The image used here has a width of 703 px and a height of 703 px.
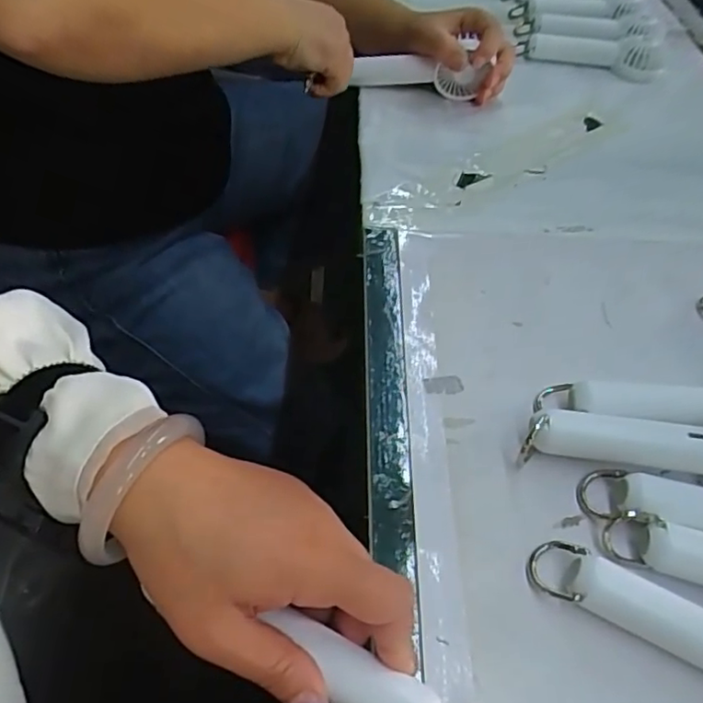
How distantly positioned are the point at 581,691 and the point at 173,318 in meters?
0.524

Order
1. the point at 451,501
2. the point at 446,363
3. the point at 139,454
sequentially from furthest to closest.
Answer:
1. the point at 446,363
2. the point at 451,501
3. the point at 139,454

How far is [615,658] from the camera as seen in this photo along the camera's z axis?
26.9 cm

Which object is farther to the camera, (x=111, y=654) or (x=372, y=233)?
(x=372, y=233)

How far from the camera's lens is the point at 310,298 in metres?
1.130

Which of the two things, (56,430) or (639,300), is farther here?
(639,300)

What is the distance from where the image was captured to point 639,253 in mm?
454

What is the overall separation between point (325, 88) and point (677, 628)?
0.445m

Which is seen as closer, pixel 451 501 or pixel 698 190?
pixel 451 501

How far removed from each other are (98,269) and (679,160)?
577 mm

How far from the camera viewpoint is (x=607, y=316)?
16.12 inches

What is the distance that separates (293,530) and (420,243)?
27.3 centimetres

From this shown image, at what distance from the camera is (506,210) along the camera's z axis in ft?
1.548

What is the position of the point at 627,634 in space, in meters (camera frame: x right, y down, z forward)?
(0.128, 0.131, 0.273)

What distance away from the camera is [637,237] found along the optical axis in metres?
0.467

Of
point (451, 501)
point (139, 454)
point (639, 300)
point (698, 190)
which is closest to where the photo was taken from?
point (139, 454)

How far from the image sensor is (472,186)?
491 millimetres

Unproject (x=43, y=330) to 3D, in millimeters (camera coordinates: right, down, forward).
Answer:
(-153, -10, 293)

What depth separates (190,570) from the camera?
221 millimetres

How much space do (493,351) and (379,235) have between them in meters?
0.128

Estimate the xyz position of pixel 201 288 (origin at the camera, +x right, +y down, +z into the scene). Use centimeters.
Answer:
(-16.6, -7.0, 65.0)

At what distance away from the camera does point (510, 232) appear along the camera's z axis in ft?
1.495

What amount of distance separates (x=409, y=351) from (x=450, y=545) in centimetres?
12.6
